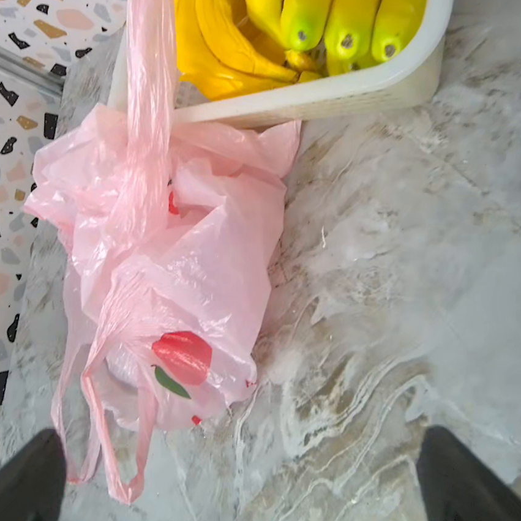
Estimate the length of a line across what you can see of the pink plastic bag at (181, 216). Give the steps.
Physical size ≈ 23.8 cm
Opposite edges: (33, 190), (280, 234)
Size in the image = √((280 − 33)² + (234 − 190)²) = 251 px
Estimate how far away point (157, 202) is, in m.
0.327
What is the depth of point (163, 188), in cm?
32.7
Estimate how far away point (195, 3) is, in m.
0.375
